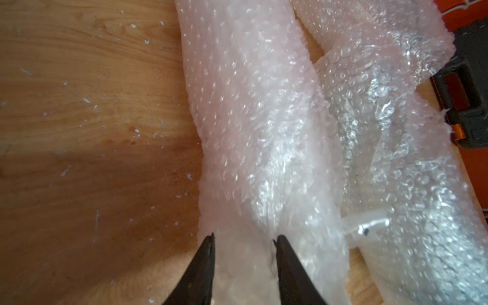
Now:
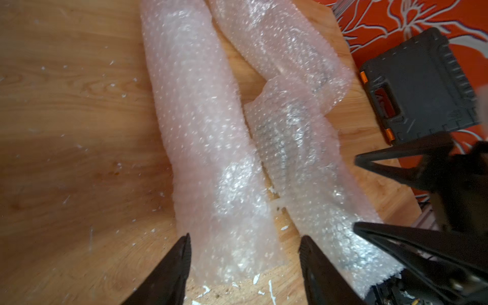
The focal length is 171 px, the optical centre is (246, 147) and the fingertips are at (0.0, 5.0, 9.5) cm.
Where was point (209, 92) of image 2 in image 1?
[262, 31]
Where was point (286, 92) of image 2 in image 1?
[374, 47]
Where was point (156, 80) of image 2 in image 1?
[185, 17]
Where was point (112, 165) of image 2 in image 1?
[128, 131]
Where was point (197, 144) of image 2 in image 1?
[238, 114]
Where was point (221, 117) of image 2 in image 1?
[278, 75]
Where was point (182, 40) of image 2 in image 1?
out of view
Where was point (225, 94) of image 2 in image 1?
[284, 38]
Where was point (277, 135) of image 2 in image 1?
[348, 112]
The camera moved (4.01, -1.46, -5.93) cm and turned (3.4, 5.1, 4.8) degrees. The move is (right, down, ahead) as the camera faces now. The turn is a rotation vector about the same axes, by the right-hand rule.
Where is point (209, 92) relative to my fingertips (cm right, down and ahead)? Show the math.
Same point in image 1: (262, 31)
Lens distortion: small
Corrected for the turn = (262, 31) rotated by (-3.4, -5.1, -4.8) degrees = (237, 45)
Shift in y = 45 - 92 = -47 px
Pixels from centre = 45 - 147 = -102 px
Depth = (focal length × move down - pixels from centre × move ahead) / shift = (171 × (-1.46) - (-102) × (-5.93)) / (-47) = (-249.66 - 604.86) / (-47) = -854.52 / (-47) = 18.2 cm
Right of the camera ≈ -3.9 cm
Down from the camera ≈ -5.5 cm
From the fingertips = (right, down, depth) - fingertips = (-3.9, -5.5, 18.2) - (0.0, 5.0, 9.5) = (-3.9, -10.5, 8.7) cm
Would the fingertips close on that exact spot? no
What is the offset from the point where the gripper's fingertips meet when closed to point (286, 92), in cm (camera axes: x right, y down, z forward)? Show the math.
Same point in image 1: (374, 47)
Lens distortion: small
Corrected for the turn = (374, 47) rotated by (-3.4, -5.1, -4.8) degrees = (341, 57)
Shift in x = 341 - 286 = 55 px
Pixels from centre = 341 - 246 = 95 px
Depth = (focal length × move right - pixels from centre × move ahead) / shift = (171 × 4.01 - 95 × (-5.93)) / 55 = (685.71 - (-563.35)) / 55 = 1249.06 / 55 = 22.7 cm
Right of the camera ≈ 5.3 cm
Down from the camera ≈ -6.8 cm
From the fingertips = (right, down, depth) - fingertips = (5.3, -6.8, 22.7) - (0.0, 5.0, 9.5) = (5.3, -11.8, 13.2) cm
Would the fingertips close on that exact spot? no
